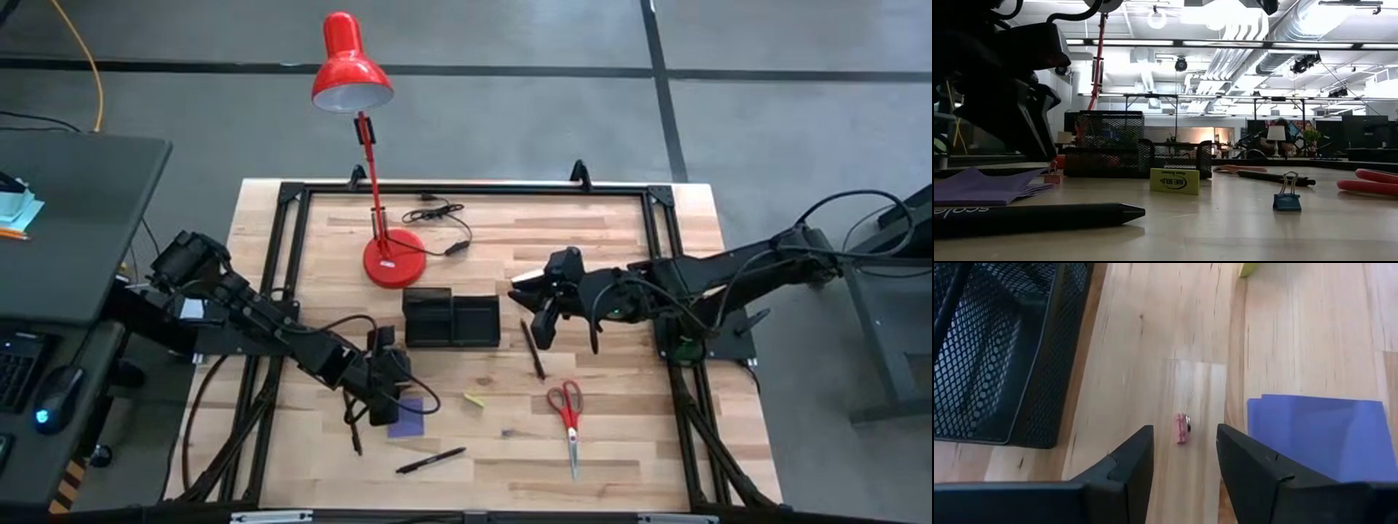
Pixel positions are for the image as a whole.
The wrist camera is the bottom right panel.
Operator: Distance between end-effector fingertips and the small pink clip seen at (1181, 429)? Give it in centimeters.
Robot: 2.5 centimeters
